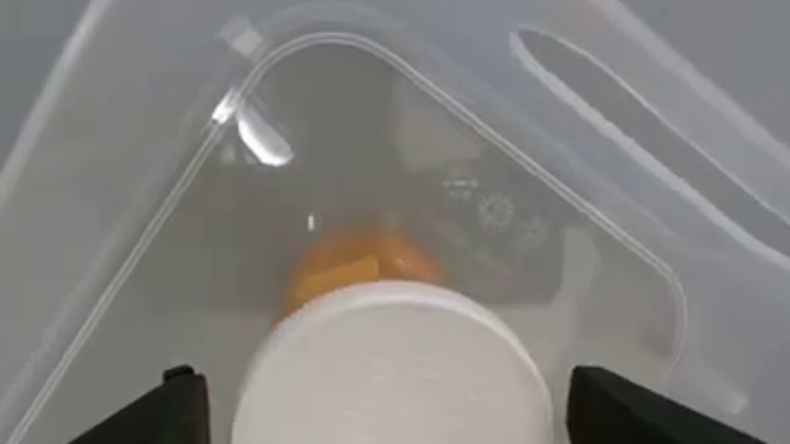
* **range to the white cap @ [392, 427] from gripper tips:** 1.4cm
